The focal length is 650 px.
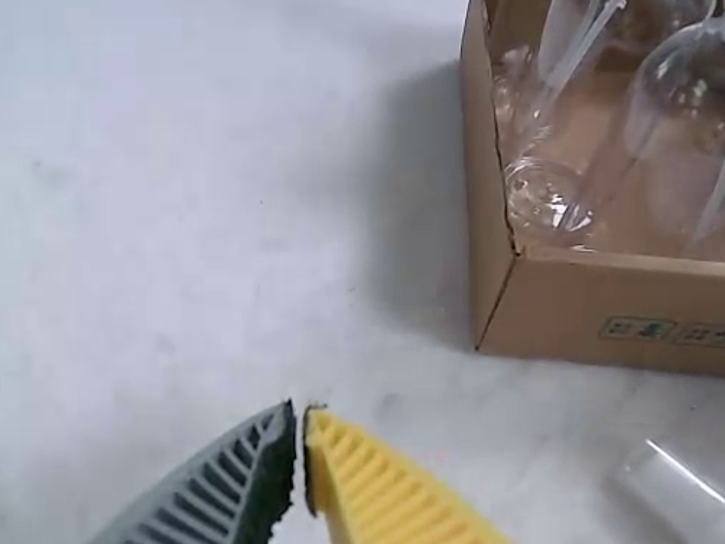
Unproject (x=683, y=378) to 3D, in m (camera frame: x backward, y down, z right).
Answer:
(-0.264, 0.043, 0.128)

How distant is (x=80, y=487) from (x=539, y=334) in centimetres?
17.6

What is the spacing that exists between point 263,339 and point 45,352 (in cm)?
8.6

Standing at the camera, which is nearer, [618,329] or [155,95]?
[618,329]

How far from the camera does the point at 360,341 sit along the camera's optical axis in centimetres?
26.6

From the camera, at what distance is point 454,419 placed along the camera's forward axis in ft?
0.819

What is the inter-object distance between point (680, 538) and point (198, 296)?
0.670ft

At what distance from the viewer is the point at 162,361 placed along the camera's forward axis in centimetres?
25.7

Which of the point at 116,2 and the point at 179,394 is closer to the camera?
the point at 179,394

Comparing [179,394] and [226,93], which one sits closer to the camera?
[179,394]

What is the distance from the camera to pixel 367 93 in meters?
0.348

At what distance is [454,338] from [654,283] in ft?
0.264

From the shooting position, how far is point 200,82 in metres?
0.349

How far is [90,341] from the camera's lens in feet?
0.852

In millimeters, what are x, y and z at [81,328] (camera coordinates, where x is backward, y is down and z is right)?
(-263, 23, -114)

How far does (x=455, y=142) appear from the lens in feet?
1.090

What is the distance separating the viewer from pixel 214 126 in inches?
13.04
